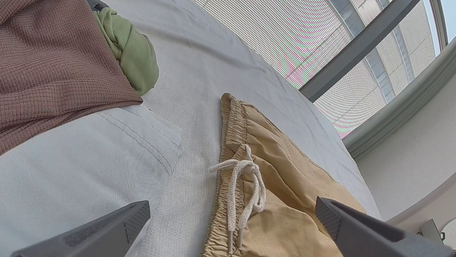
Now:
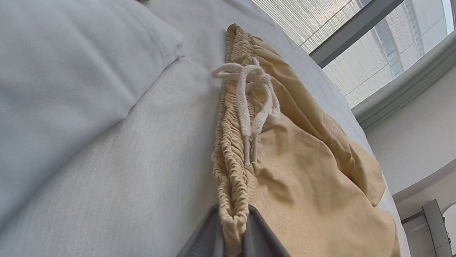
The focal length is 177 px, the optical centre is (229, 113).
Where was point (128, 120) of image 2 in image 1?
[146, 236]
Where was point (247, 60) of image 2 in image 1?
[240, 150]
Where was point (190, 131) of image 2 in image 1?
[193, 230]
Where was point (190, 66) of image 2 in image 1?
[189, 159]
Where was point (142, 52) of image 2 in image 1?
[151, 177]
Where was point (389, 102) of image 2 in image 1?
[382, 128]
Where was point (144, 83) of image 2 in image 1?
[155, 202]
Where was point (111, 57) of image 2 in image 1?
[128, 195]
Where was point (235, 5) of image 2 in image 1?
[229, 58]
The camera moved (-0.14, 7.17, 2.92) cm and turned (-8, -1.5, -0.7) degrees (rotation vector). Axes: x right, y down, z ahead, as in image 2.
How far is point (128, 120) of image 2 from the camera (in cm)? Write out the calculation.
Match in image 1: (146, 236)
Lens distortion: too large to triangulate
Depth by eye ~ 9.7 cm
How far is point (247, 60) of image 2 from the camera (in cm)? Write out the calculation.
Match in image 1: (240, 150)
Lens distortion: small
With the camera's turn undone = (240, 150) rotated by (8, 1.5, 0.7) degrees = (244, 125)
Parallax in y = 125 - 60 = 65 px
Pixels from centre = 125 - 113 = 12 px
Depth = (focal length * move down - pixels from centre * move ahead) / parallax = (177 * 7.17 - 12 * 2.92) / 65 = (1269.09 - 35.04) / 65 = 1234.05 / 65 = 19.0 cm
